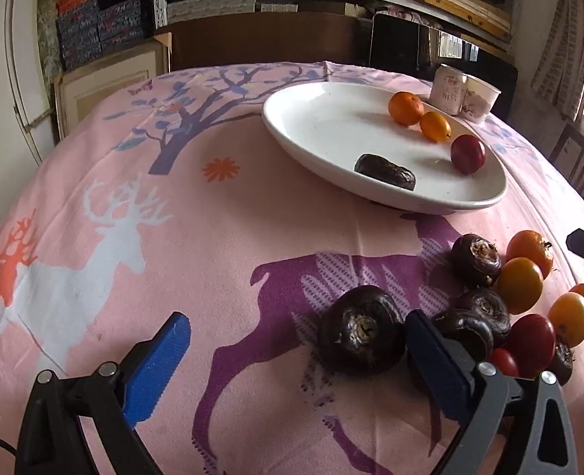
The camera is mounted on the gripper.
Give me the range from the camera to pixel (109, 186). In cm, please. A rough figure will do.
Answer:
Depth: 19 cm.
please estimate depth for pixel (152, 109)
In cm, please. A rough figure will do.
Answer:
About 32 cm.
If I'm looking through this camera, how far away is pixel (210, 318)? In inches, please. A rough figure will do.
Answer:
5 in.
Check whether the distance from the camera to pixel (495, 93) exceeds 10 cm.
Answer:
yes
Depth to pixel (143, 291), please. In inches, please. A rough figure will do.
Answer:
5 in.
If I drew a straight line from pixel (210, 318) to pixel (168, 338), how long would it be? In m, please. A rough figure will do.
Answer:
0.04 m or so.
